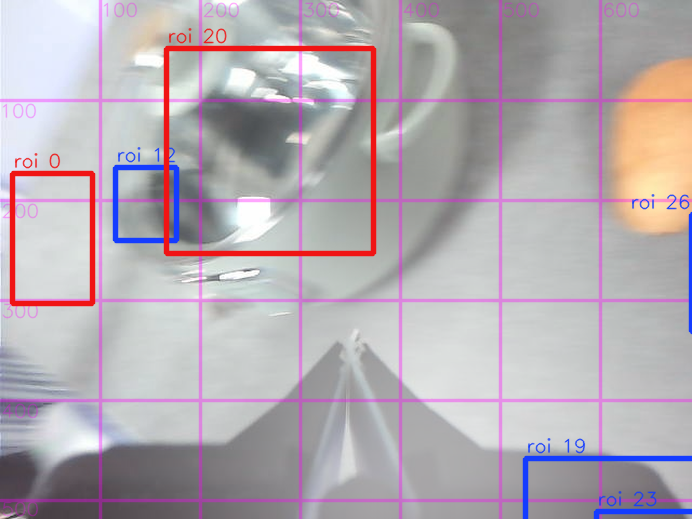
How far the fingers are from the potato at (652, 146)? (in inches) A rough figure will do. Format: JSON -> {"value_in": 8}
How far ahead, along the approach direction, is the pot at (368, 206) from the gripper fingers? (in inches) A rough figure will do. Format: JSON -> {"value_in": 6}
